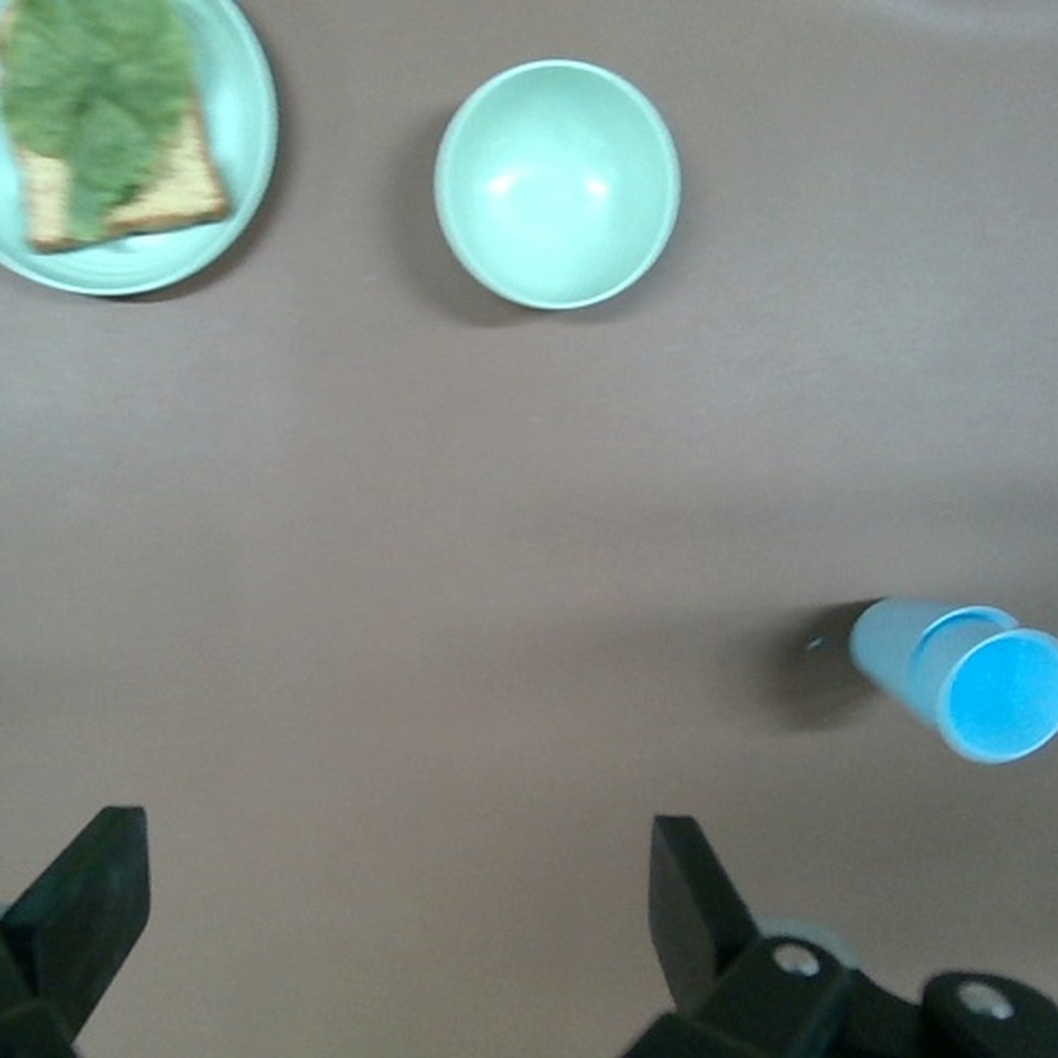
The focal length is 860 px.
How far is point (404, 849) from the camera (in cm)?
57.9
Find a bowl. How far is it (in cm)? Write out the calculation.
Location: (558, 181)
Edge pixels: (557, 60), (557, 307)
Apparent size = 307 - 60 = 247 px
Physical size ≈ 13.6 cm
Distance = focal length * physical size / apparent size = 860 * 13.6 / 247 = 47.4 cm
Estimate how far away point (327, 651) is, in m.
0.56
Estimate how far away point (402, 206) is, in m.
0.53
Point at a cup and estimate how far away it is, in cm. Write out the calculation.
Location: (988, 682)
Edge pixels: (894, 600), (1052, 734)
Apparent size = sqrt((1052 - 894)^2 + (734 - 600)^2) = 207 px
Physical size ≈ 11.7 cm
Distance = focal length * physical size / apparent size = 860 * 11.7 / 207 = 48.6 cm
